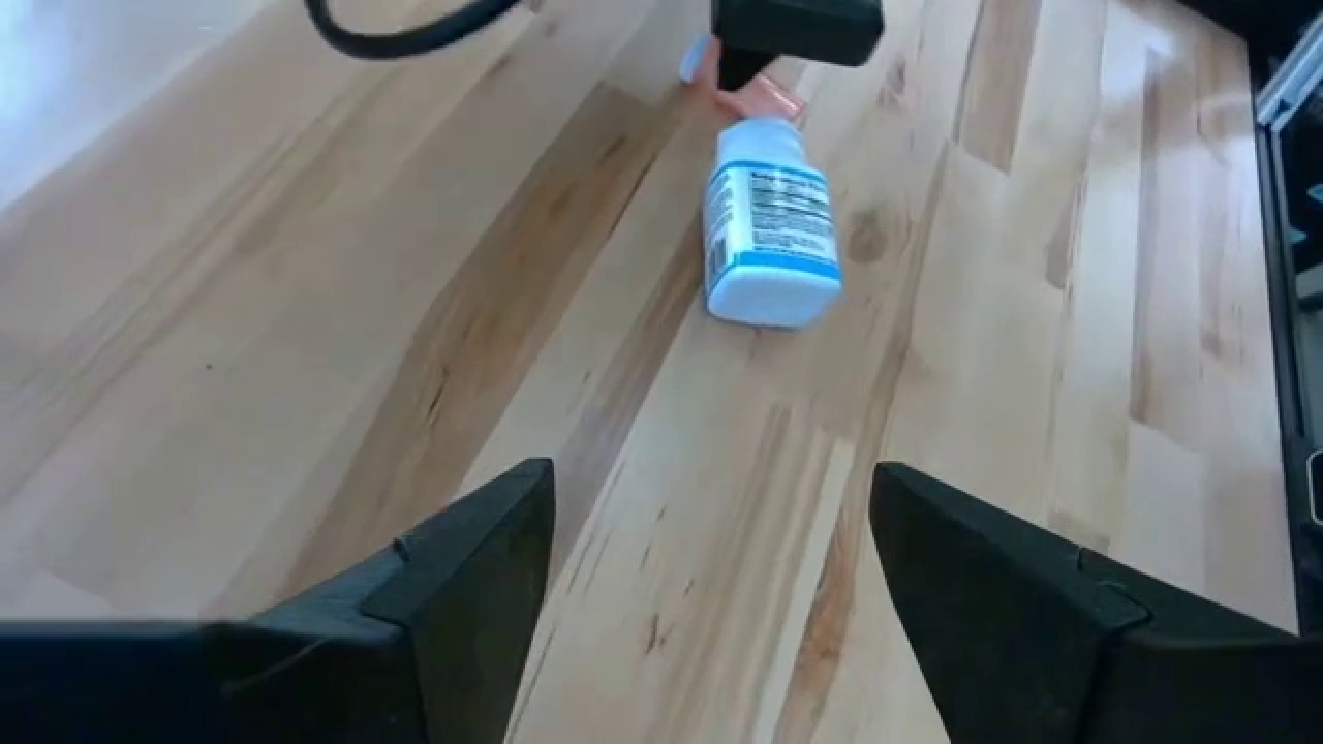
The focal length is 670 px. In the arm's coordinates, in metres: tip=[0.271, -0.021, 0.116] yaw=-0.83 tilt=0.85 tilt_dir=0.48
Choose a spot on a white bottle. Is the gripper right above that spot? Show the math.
White bottle: pixel (772, 218)
Going straight down, the gripper lands at: (590, 603)
Gap right in the image ≈ 0.057 m
Gap up in the image ≈ 0.141 m
Image right, in the arm's axes = (cos(yaw), sin(yaw)) = (cos(-0.83), sin(-0.83)) = (0.675, -0.738)
Image up, in the arm's axes = (-sin(yaw), cos(yaw)) = (0.738, 0.675)
Move = gap right × image right + gap up × image up = 0.057 × (0.675, -0.738) + 0.141 × (0.738, 0.675) = (0.143, 0.053) m
New position = tip + move = (0.271, -0.021) + (0.143, 0.053) = (0.414, 0.032) m
Length of the move = √(0.143² + 0.053²) = 0.153 m
Lined up (within 0.02 m)? 0.153 ≥ 0.02, so no
